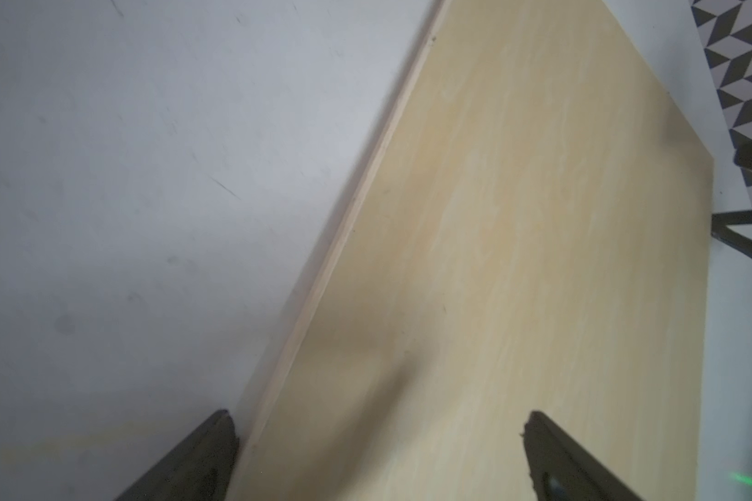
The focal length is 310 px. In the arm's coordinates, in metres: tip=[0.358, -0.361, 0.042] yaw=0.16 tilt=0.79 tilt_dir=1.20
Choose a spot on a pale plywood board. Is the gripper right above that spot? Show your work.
Pale plywood board: pixel (519, 236)
Where the gripper would land: (338, 400)
Gap right in the picture ~ 0.096 m
Gap up in the picture ~ 0.061 m
Picture right, in the arm's axes = (cos(yaw), sin(yaw)) = (cos(0.16), sin(0.16)) = (0.987, 0.159)
Picture up, in the arm's axes = (-sin(yaw), cos(yaw)) = (-0.159, 0.987)
Move = gap right * picture right + gap up * picture up = 0.096 * (0.987, 0.159) + 0.061 * (-0.159, 0.987) = (0.085, 0.075) m
New position = tip + move = (0.358, -0.361) + (0.085, 0.075) = (0.443, -0.286) m
Length of the move = sqrt(0.085**2 + 0.075**2) = 0.113 m
Lined up (within 0.02 m)? 0.113 >= 0.02, so no
